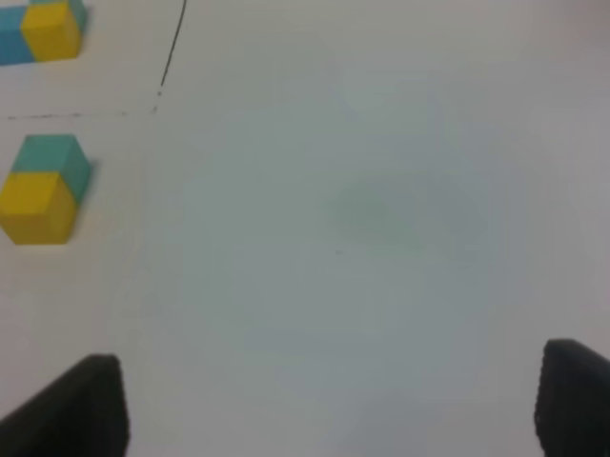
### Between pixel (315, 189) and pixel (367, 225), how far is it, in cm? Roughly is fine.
I'd say 5 cm.

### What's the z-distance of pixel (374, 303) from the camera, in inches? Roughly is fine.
That's 13 in.

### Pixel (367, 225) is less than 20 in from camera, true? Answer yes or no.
yes

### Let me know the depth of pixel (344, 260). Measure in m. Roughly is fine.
The depth is 0.35 m.

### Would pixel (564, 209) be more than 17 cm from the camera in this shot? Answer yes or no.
yes

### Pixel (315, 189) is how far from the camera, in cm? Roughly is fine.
Depth: 39 cm.

